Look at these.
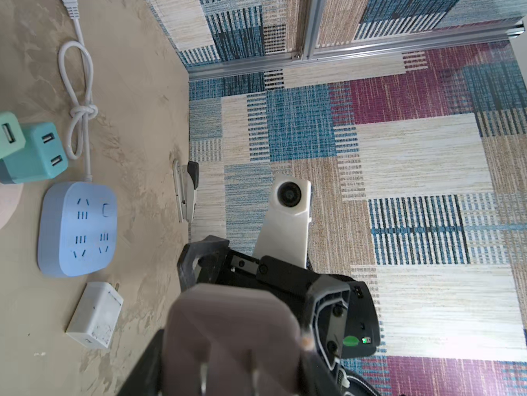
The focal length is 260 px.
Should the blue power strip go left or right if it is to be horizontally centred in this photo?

right

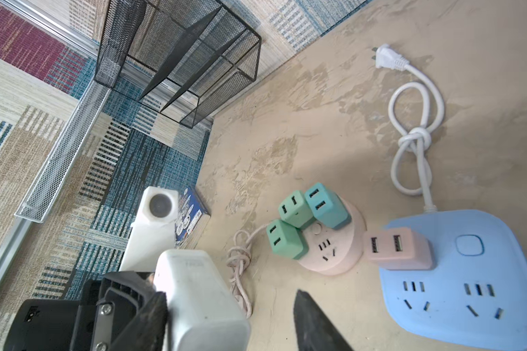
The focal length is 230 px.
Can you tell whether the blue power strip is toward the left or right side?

right

